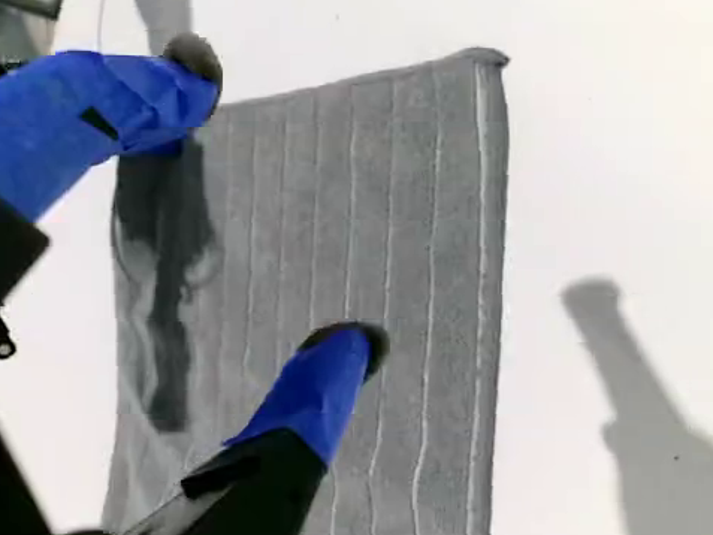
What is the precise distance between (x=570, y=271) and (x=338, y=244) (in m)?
0.116

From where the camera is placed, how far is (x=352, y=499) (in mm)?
288

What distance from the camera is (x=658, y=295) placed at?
202 millimetres

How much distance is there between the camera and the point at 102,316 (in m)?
0.461

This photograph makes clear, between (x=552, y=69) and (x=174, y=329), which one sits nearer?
(x=552, y=69)

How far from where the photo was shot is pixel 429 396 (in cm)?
26.2

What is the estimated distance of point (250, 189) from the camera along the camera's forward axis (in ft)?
1.136

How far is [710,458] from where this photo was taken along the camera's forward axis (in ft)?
0.621

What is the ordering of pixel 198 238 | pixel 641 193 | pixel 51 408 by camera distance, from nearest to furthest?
pixel 641 193
pixel 198 238
pixel 51 408

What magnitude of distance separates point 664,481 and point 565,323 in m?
0.057

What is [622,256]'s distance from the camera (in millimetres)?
210

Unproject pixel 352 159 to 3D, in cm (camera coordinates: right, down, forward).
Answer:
(-0.2, -4.8, 29.7)

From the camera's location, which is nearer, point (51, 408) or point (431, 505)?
point (431, 505)

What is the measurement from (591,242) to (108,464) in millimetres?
362

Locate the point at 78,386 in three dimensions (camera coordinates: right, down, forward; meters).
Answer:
(-0.193, 0.083, 0.488)

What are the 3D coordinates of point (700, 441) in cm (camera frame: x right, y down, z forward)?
(10.1, 5.1, 19.2)

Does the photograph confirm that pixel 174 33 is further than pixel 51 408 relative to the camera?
No

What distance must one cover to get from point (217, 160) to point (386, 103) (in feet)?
0.401

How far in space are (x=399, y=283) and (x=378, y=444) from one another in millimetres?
67

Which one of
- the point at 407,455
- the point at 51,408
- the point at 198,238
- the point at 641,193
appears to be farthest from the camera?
the point at 51,408

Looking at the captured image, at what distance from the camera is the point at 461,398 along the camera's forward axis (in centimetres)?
25.3

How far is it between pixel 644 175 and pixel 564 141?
0.031 metres

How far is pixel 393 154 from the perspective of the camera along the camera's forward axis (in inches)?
11.03
